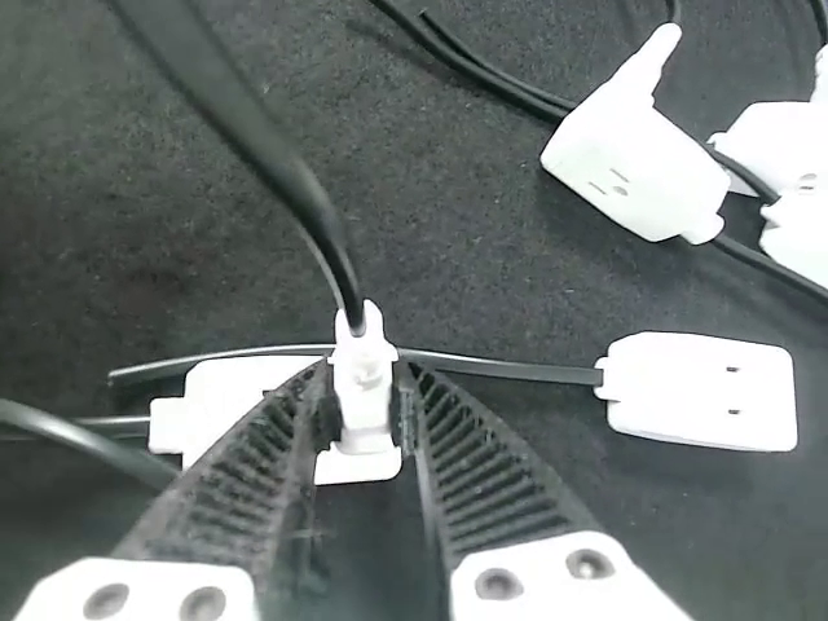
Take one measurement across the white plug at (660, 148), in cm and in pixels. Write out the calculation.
Actual span ≈ 5.0 cm
Edge pixels: (600, 86), (718, 207)
Span in the image = √((718 - 600)² + (207 - 86)²) = 169 px
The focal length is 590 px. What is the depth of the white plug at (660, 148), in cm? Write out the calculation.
Depth = focal length · actual span / span in the image = 590 · 5.0 / 169 = 17.5 cm
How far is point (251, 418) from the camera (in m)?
0.106
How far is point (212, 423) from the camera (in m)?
0.136
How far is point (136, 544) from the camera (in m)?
0.080
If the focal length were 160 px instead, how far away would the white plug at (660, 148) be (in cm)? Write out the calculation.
Depth = focal length · actual span / span in the image = 160 · 5.0 / 169 = 4.7 cm
